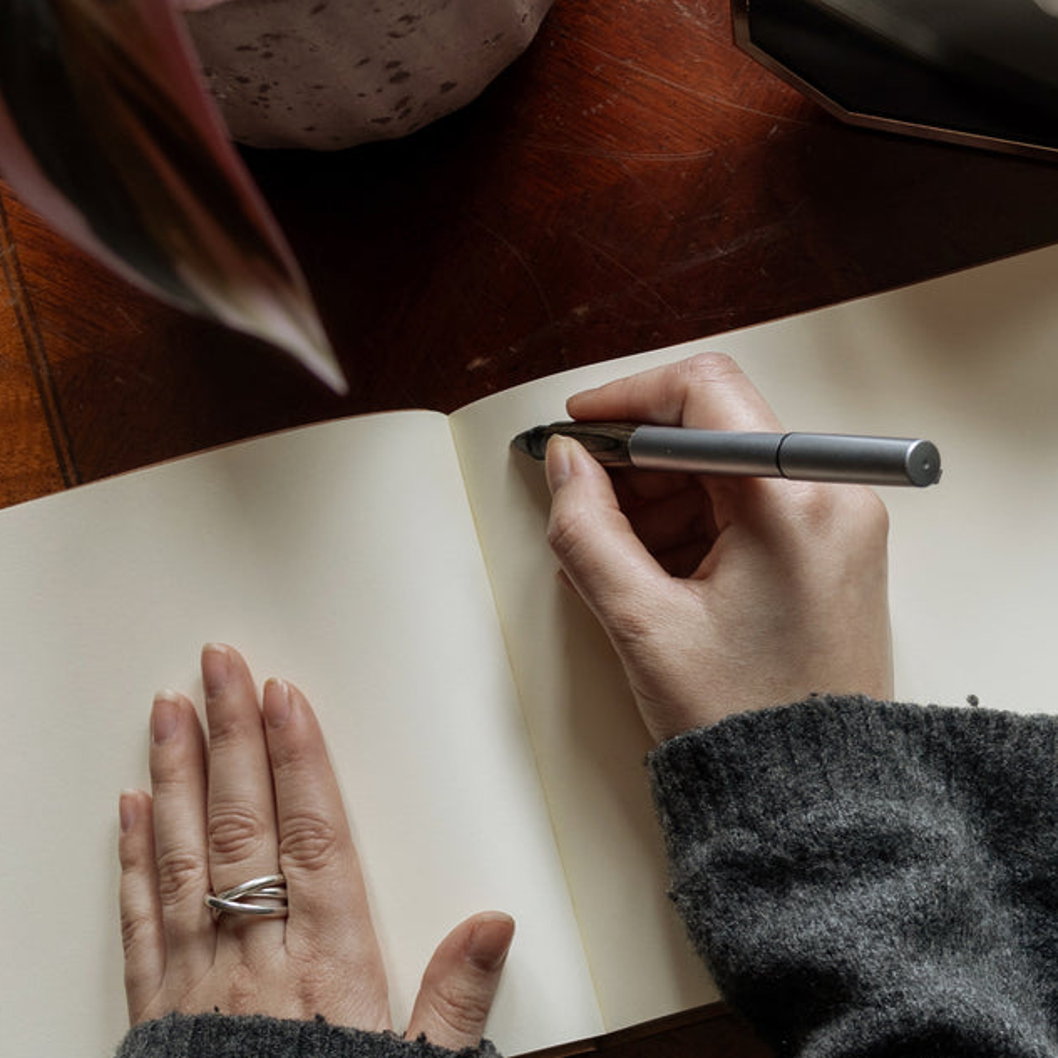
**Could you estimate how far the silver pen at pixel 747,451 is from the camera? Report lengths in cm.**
62.6

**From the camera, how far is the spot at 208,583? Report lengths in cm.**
67.7

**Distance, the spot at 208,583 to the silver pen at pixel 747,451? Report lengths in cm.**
18.6

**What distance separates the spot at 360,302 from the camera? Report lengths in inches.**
27.8

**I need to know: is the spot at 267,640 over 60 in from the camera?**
nope

